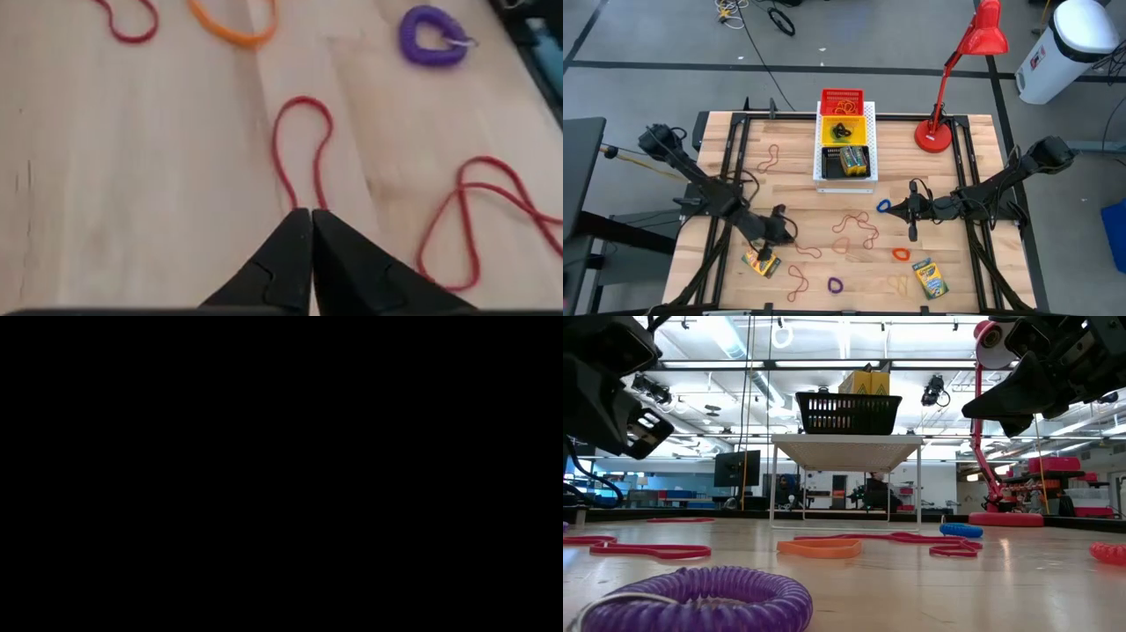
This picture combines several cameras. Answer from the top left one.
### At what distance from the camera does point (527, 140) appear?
253 millimetres

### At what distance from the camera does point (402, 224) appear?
200 millimetres

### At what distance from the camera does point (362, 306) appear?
62 millimetres

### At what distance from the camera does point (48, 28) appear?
208 millimetres

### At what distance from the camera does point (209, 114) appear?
205 millimetres

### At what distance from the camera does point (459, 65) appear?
272 millimetres

